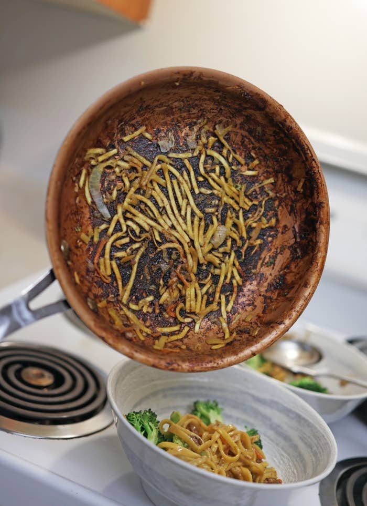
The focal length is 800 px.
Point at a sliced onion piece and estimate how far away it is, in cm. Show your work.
Location: (97, 192)
Edges: (93, 168), (105, 219)
Size in the image = sqrt((105 - 93)^2 + (219 - 168)^2) = 52 px
True size ≈ 5.2 cm
Distance from the camera = focal length * true size / size in the image = 800 * 5.2 / 52 = 80.0 cm
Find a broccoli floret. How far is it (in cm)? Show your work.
Location: (309, 384)
Edges: (290, 381), (327, 390)
Size in the image = sqrt((327 - 290)^2 + (390 - 381)^2) = 38 px
True size ≈ 4.6 cm
Distance from the camera = focal length * true size / size in the image = 800 * 4.6 / 38 = 96.8 cm
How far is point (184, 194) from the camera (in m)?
0.82
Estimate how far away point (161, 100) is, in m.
0.79
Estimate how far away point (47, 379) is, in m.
0.90
